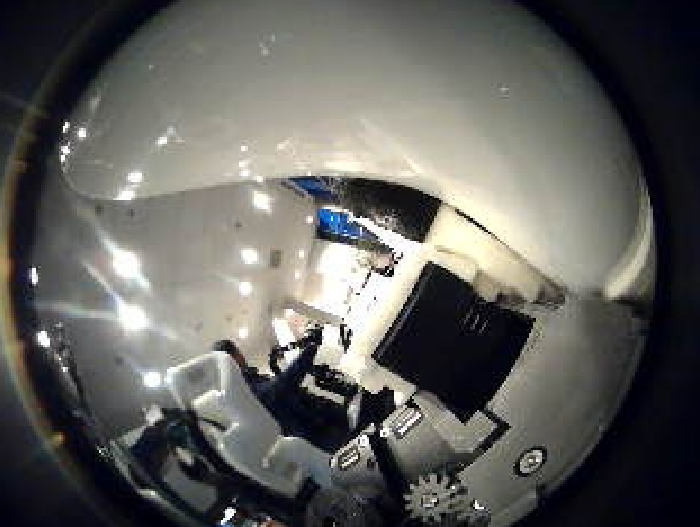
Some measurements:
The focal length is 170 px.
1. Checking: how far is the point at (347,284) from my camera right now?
6.25 m.
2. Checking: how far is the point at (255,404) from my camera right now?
0.27 m.
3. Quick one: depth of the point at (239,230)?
3.48 m.
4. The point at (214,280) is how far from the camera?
3.11 m.
